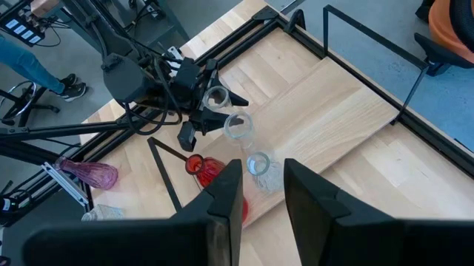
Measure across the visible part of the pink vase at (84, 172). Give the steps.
True size ~ 14.2 cm
Opposite edges: (56, 168), (116, 178)
Apparent size = sqrt((116 - 56)**2 + (178 - 168)**2) = 61 px
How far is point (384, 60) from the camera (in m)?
1.443
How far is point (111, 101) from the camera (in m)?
0.800
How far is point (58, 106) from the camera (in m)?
2.259
